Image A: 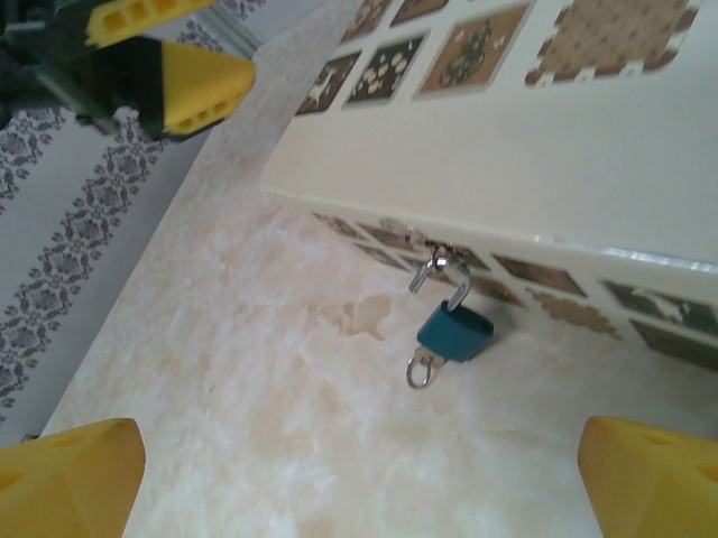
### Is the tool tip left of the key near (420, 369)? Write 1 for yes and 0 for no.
1

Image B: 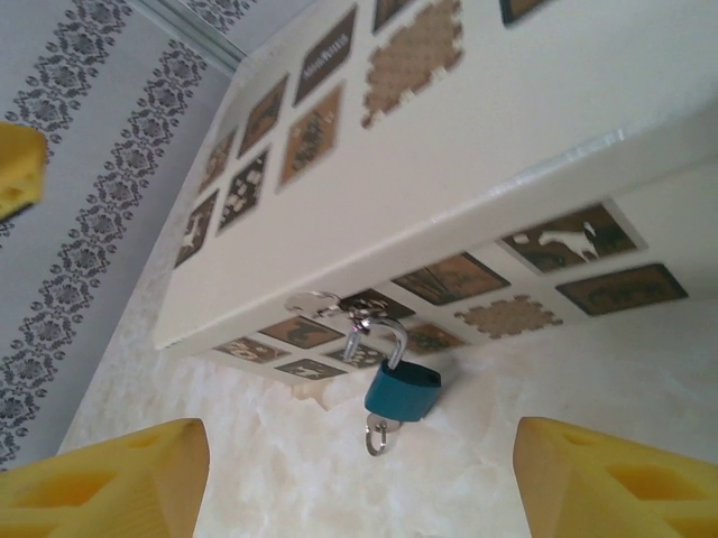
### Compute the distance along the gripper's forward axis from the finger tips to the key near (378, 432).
Roughly 80mm

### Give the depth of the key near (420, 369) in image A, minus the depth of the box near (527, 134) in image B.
124mm

